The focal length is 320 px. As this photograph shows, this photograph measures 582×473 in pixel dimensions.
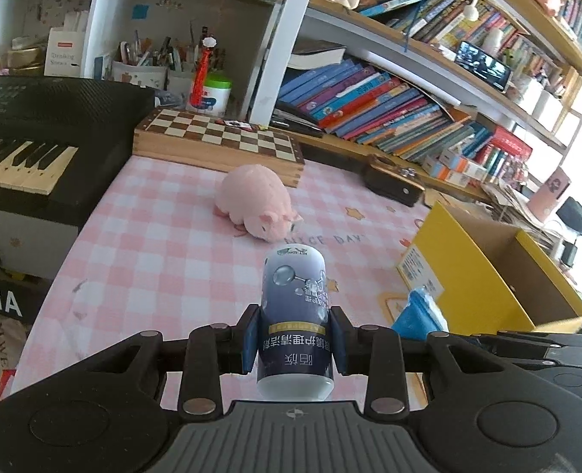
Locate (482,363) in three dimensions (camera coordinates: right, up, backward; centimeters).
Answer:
(5.4, -3.6, -7.4)

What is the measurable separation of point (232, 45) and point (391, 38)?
41.4 cm

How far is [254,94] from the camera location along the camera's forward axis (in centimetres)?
59.6

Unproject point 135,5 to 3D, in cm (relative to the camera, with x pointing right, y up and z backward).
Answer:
(-42.9, 63.5, -63.4)

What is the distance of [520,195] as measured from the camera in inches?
30.78

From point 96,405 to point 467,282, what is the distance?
0.367 metres

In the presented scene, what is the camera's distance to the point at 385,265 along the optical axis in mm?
453

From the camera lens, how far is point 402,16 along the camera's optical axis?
22.77 inches

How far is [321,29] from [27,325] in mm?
1100

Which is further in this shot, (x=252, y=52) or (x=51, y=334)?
(x=252, y=52)

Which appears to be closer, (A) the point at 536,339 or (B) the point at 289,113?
(A) the point at 536,339

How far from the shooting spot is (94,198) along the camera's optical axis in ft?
1.206

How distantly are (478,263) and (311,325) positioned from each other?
27.7 cm

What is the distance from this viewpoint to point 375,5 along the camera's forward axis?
0.536 metres

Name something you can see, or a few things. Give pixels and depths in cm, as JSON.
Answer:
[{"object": "dark blue tube", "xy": [295, 308], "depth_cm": 13.2}, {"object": "pink checked mat", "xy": [167, 261], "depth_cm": 32.8}, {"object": "brown wooden case", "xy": [395, 177], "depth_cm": 62.8}]

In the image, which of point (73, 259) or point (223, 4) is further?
point (223, 4)

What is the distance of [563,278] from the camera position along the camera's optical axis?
1.222 feet

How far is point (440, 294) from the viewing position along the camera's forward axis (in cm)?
36.5
